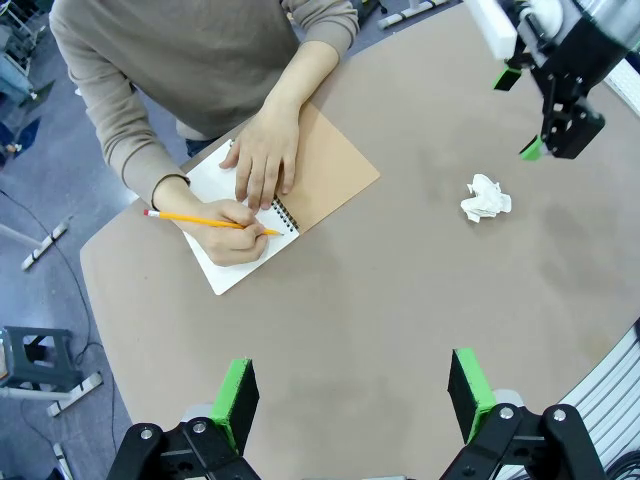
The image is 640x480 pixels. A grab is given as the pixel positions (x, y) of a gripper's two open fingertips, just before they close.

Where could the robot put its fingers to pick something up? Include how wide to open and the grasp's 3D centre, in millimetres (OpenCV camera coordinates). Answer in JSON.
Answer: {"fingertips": [[474, 229], [480, 171]], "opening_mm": 84, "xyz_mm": [202, -58, 431]}

